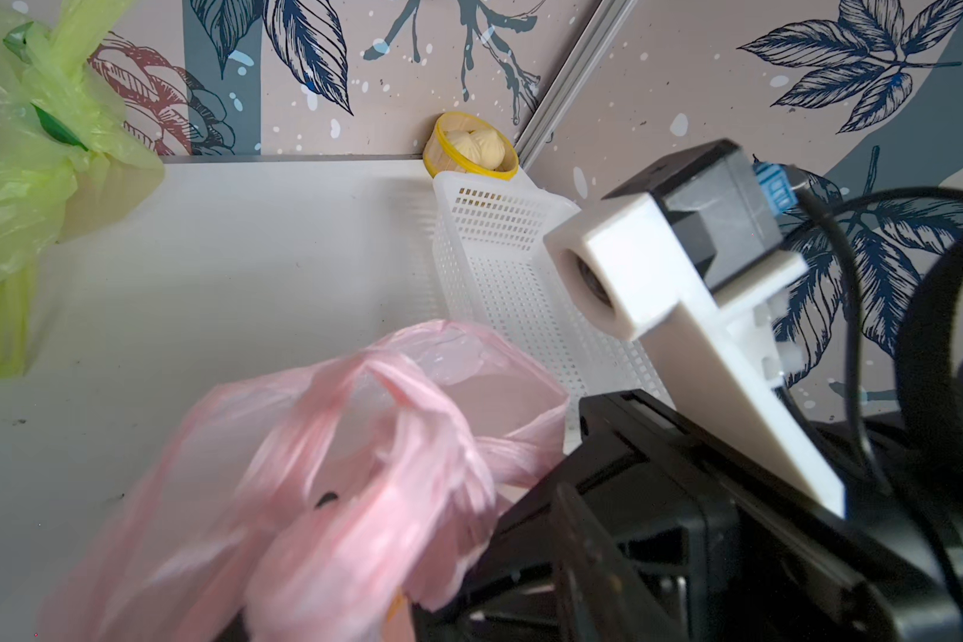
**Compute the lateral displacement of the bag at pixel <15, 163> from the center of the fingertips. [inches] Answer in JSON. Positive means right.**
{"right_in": -9.7}

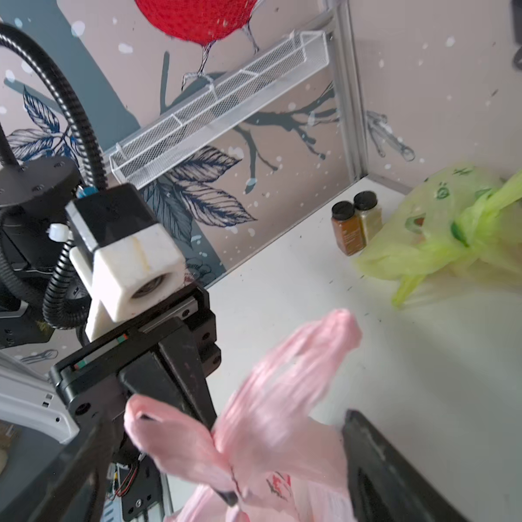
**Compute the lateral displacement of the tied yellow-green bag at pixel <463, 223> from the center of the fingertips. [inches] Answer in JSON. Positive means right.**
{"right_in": 11.5}

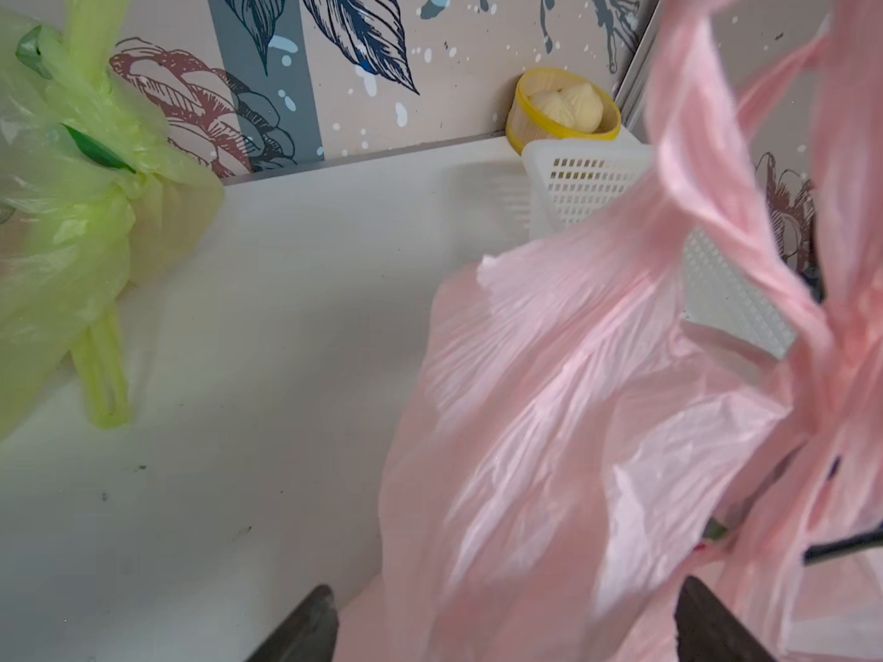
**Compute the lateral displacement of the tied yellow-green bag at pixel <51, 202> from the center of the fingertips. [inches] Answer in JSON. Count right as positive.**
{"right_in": -9.2}

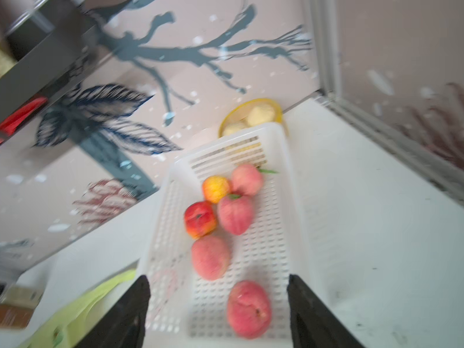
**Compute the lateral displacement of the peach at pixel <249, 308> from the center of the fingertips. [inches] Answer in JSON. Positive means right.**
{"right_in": 1.6}

